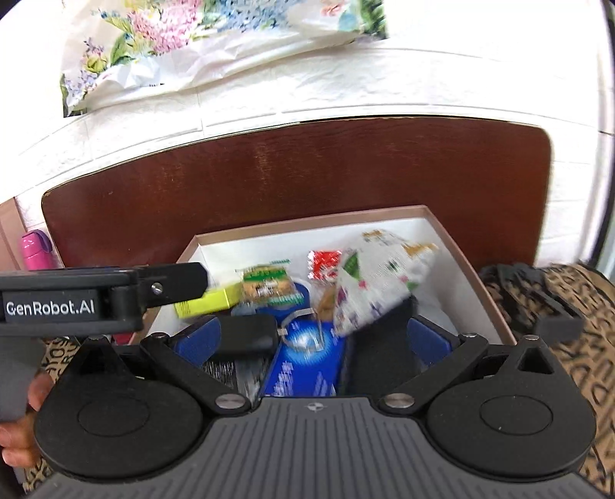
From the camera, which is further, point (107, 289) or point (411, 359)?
point (411, 359)

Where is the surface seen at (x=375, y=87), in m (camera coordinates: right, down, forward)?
(0.073, -0.200, 0.308)

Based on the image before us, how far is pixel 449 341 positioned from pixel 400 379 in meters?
0.11

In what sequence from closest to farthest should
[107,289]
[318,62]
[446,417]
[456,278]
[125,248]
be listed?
1. [446,417]
2. [107,289]
3. [456,278]
4. [318,62]
5. [125,248]

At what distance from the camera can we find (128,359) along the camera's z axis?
71 mm

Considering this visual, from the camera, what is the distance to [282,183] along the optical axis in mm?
332

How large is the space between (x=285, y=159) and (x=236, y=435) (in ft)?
1.01

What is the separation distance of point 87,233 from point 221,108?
0.31m

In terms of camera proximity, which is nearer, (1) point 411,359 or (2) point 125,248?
(1) point 411,359

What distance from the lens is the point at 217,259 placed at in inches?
14.48

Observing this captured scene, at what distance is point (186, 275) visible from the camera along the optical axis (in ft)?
0.42

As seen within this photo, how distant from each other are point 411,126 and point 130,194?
0.38 metres

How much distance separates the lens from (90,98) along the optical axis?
257 mm

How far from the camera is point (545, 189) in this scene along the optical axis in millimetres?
319

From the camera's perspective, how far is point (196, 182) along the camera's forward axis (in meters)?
0.33

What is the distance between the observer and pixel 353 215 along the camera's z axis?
34.0 cm

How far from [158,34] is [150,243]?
292 millimetres

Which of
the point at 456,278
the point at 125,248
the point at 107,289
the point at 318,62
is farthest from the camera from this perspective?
the point at 125,248

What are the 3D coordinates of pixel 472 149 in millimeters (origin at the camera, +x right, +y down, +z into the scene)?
(195, -126, 304)

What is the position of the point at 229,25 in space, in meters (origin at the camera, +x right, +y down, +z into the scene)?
(-0.096, -0.251, 0.237)

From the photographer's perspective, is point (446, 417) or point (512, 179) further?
point (512, 179)

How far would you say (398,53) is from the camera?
284 mm

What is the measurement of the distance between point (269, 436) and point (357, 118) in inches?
12.46
